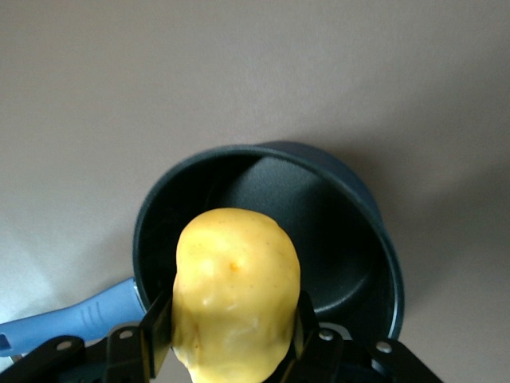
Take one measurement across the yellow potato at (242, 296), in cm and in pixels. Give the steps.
Real span ≈ 5.8 cm
Opposite edges: (173, 293), (297, 299)
Apparent span = √((297 - 173)² + (299 - 293)²) = 124 px
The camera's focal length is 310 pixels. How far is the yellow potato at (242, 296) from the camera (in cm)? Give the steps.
Depth = focal length × real span / apparent span = 310 × 5.8 / 124 = 14.5 cm
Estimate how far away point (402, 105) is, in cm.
21.0
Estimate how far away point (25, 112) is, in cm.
32.7
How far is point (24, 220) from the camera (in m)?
0.371
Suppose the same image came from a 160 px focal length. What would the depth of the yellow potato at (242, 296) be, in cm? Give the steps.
Depth = focal length × real span / apparent span = 160 × 5.8 / 124 = 7.5 cm
